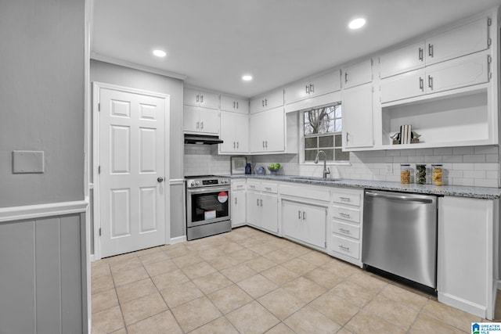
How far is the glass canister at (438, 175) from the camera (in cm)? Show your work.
Endpoints: (437, 164), (437, 185)
Actual size ≈ 22.0 cm
Apparent size = 185 - 164 = 21 px
Focal length ≈ 230 px
Distance = focal length · actual size / apparent size = 230 · 22.0 / 21 = 241.0 cm
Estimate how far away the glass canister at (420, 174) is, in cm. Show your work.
Endpoints: (420, 164), (420, 184)
Actual size ≈ 22.0 cm
Apparent size = 184 - 164 = 20 px
Distance = focal length · actual size / apparent size = 230 · 22.0 / 20 = 253.0 cm
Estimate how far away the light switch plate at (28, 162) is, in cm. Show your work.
Endpoints: (12, 162), (44, 162)
Actual size ≈ 17.5 cm
Apparent size = 44 - 12 = 32 px
Distance = focal length · actual size / apparent size = 230 · 17.5 / 32 = 125.8 cm
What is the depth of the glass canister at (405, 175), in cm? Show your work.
Endpoints: (405, 164), (405, 184)
Actual size ≈ 23.3 cm
Apparent size = 184 - 164 = 20 px
Distance = focal length · actual size / apparent size = 230 · 23.3 / 20 = 267.9 cm
